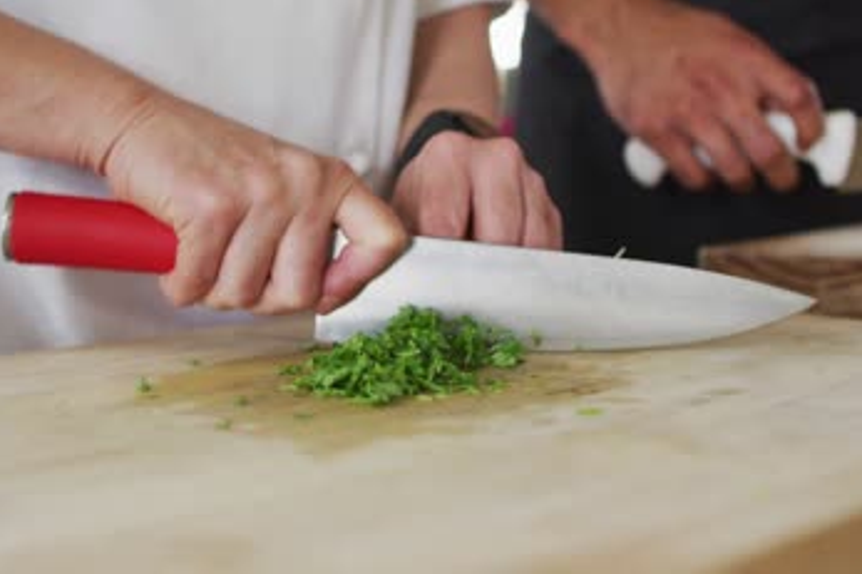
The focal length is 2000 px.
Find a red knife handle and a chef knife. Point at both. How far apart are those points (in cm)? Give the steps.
Red knife handle: pixel (85, 234), depth: about 80.4 cm
Chef knife: pixel (443, 282), depth: about 84.0 cm
Difference in the image plane: about 14.6 cm
Depth difference = 84.0 - 80.4 = 3.6 cm
Total distance = sqrt(difference in the image plane^2 + depth difference^2) = sqrt(14.6^2 + 3.6^2) = 15.0 cm
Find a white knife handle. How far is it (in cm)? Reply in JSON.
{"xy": [786, 130], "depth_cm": 109.2}
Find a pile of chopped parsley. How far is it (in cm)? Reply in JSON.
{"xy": [408, 361], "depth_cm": 78.0}
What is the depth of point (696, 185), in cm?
114.4
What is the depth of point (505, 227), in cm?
87.5
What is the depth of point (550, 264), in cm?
83.6
